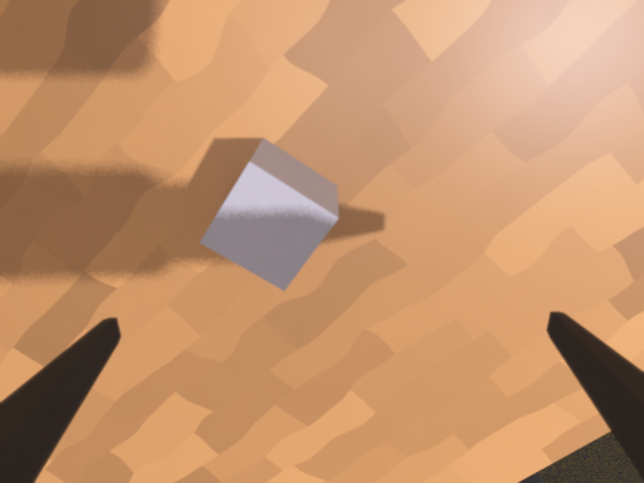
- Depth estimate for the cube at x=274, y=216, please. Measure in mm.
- It's 123 mm away.
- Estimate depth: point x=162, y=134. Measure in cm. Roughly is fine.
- About 14 cm.
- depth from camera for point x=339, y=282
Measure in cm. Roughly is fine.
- The depth is 16 cm.
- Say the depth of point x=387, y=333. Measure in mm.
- I'd estimate 171 mm.
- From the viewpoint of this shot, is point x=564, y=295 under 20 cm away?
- Yes
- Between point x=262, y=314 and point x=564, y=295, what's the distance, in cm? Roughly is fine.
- Best guess: 11 cm.
